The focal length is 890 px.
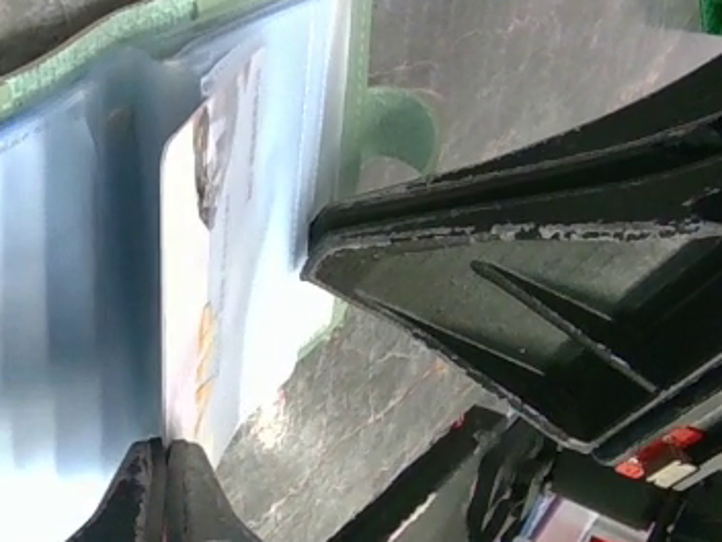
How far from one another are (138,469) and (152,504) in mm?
15

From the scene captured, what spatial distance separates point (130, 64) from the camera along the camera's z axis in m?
0.14

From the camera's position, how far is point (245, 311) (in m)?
0.18

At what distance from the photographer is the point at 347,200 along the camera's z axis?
0.21m

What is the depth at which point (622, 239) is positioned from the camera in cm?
18.7

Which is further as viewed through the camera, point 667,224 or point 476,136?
point 476,136

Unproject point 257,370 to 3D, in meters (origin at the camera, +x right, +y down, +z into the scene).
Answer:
(-0.024, 0.022, 0.199)

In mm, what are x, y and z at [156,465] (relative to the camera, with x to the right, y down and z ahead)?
(-29, 28, 123)

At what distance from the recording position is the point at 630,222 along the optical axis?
0.610 feet

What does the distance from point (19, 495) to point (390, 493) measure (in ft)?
0.77

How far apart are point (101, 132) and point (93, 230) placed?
0.62 inches

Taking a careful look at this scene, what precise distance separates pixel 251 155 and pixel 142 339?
40 mm

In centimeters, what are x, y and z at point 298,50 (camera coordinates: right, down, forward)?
(-1.3, -4.3, 17.8)

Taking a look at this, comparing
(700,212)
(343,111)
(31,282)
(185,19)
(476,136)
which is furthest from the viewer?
(476,136)

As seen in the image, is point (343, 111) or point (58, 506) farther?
point (343, 111)

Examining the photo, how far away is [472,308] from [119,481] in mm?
110

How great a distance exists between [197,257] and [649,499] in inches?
15.35

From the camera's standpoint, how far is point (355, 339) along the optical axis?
26.5 cm

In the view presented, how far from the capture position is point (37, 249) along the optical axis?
131 mm

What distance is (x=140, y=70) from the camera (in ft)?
0.46

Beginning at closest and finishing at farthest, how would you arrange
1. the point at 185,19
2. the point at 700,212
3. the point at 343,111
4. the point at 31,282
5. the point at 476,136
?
the point at 31,282 → the point at 185,19 → the point at 700,212 → the point at 343,111 → the point at 476,136

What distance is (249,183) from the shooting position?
0.17 m

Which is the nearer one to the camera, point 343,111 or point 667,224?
point 667,224
